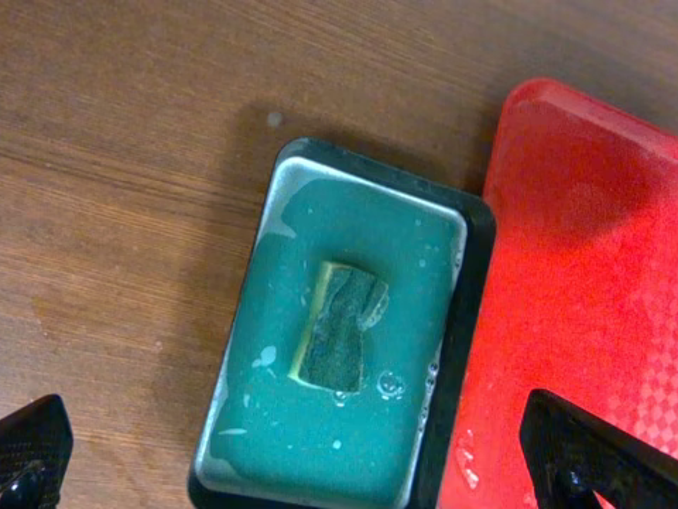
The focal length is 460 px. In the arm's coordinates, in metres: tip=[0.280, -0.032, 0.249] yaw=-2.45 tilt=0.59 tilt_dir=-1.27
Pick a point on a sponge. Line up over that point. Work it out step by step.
Sponge: pixel (349, 301)
Spot straight below the gripper: (212, 326)
Gap right in the image ≈ 0.104 m
Gap up in the image ≈ 0.020 m
Image right, in the arm's axes = (cos(yaw), sin(yaw)) = (cos(-2.45), sin(-2.45)) = (-0.770, -0.638)
Image up, in the arm's axes = (-sin(yaw), cos(yaw)) = (0.638, -0.770)
Move = gap right × image right + gap up × image up = 0.104 × (-0.770, -0.638) + 0.020 × (0.638, -0.770) = (-0.067, -0.082) m
New position = tip + move = (0.280, -0.032) + (-0.067, -0.082) = (0.213, -0.114) m
Length of the move = √((-0.067)² + (-0.082)²) = 0.106 m
Lined up already (within 0.02 m)? 0.106 ≥ 0.02, so no
